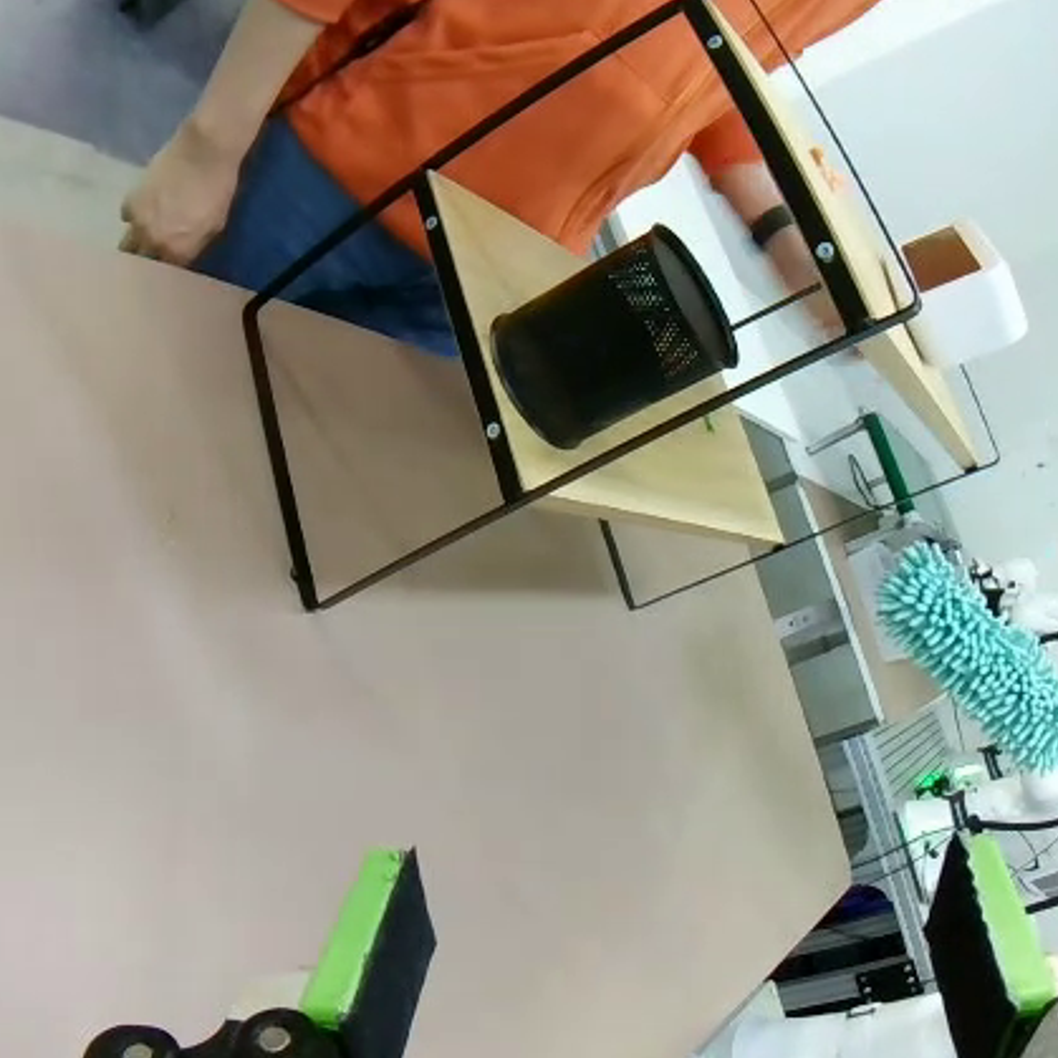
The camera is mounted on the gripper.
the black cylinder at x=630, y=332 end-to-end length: 108 mm
